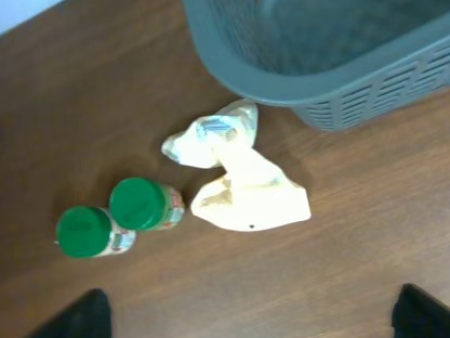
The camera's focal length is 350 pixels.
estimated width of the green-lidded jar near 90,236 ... 6.2cm
